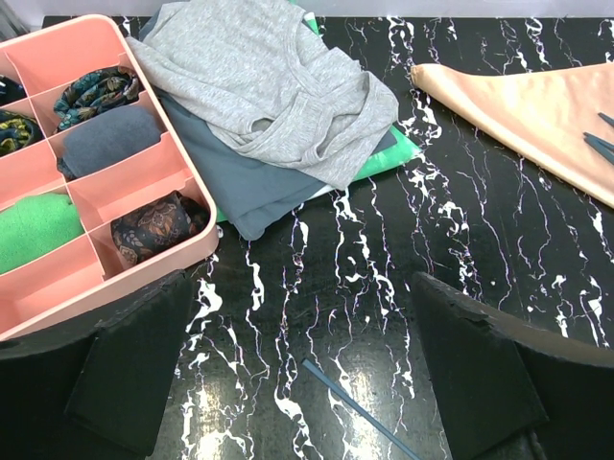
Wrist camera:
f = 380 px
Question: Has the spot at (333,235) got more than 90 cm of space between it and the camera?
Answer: No

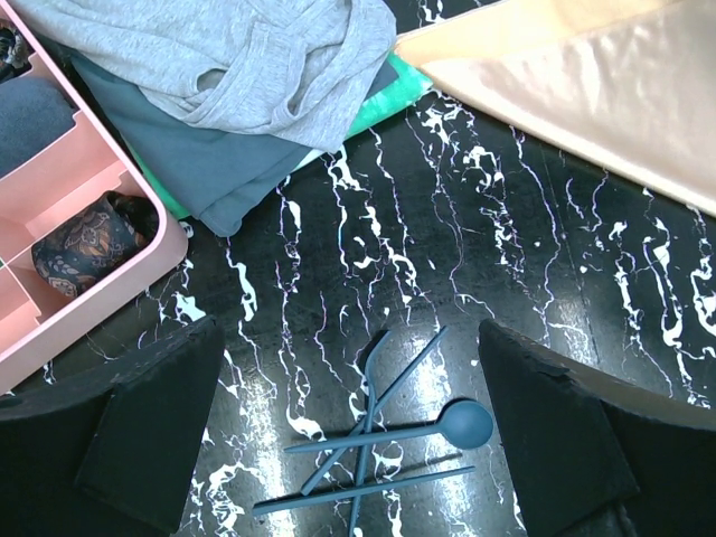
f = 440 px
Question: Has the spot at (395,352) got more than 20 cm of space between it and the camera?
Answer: Yes

